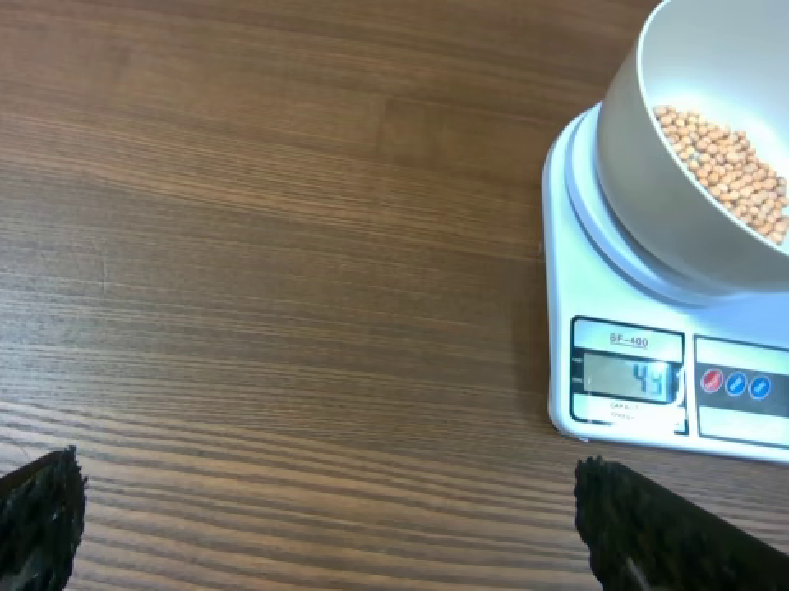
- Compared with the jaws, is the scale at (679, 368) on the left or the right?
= right
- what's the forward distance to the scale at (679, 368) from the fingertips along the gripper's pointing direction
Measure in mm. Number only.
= 168
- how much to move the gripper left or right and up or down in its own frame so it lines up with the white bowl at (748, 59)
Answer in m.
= 0.232 to the right, 0.061 up
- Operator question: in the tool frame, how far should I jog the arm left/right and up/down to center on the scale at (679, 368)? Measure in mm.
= 181 to the right, 88 down
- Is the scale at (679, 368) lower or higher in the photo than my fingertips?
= higher
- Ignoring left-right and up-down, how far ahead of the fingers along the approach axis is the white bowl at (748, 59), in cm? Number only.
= 26.2
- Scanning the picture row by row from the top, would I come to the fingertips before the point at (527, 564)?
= yes
